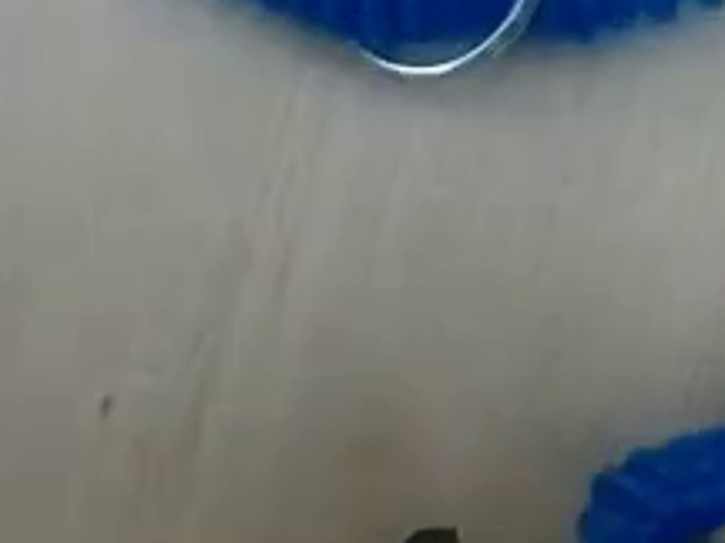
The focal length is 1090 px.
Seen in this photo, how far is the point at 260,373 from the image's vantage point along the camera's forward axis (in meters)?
0.111

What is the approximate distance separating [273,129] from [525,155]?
0.083 ft

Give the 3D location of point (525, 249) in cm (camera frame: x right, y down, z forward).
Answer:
(1.7, -0.2, 11.1)

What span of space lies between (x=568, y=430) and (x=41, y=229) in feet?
0.186

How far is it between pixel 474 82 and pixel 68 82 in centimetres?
4.0

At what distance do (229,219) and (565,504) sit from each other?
4.5 centimetres

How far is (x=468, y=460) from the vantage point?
110mm

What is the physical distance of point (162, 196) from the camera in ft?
0.367

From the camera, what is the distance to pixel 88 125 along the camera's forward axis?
11.2 cm

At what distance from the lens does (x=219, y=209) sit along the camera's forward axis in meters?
0.112

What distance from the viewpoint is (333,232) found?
0.111 m

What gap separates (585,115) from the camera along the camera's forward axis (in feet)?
0.364

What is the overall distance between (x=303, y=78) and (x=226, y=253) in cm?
1.9

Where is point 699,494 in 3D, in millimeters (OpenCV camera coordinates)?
(33, 21, 101)

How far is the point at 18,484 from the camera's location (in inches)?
4.36

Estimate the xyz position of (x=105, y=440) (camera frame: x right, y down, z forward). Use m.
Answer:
(-0.026, 0.017, 0.111)

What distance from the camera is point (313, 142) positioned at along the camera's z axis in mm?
112
